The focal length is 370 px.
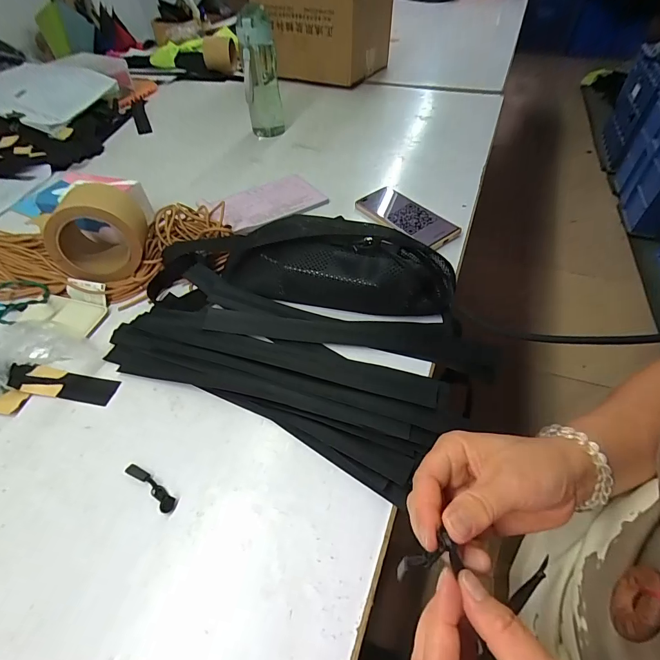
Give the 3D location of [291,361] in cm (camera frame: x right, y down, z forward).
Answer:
(-4.2, 3.4, 40.2)

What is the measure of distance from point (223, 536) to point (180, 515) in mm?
42

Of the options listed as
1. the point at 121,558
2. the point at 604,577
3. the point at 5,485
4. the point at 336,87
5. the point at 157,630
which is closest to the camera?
the point at 604,577

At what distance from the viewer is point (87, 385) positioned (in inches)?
15.78

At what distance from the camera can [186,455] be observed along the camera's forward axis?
0.350m

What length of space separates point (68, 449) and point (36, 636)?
0.145 m

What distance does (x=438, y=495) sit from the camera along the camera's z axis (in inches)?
9.28

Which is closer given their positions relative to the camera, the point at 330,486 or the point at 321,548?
the point at 321,548

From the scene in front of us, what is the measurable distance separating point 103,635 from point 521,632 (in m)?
0.277

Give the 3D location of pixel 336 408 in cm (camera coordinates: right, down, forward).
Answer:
(0.7, 7.8, 36.7)

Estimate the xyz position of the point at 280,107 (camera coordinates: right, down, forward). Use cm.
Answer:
(-10.4, -46.9, 77.9)

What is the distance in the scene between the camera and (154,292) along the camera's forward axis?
45.5 cm

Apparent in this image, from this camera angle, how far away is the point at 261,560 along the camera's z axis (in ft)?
0.965

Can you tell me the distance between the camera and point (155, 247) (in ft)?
1.686

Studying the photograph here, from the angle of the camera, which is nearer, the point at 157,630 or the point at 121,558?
the point at 157,630

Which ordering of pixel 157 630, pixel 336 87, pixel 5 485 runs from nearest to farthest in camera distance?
1. pixel 157 630
2. pixel 5 485
3. pixel 336 87

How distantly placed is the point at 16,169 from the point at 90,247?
0.383 metres

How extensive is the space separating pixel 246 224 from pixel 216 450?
1.171ft

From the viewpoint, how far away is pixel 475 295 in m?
1.823

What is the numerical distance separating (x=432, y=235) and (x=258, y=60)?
47.8 centimetres

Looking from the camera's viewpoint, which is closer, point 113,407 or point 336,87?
point 113,407

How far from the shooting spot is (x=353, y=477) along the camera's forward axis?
1.097 feet

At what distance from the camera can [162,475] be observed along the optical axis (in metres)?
0.337
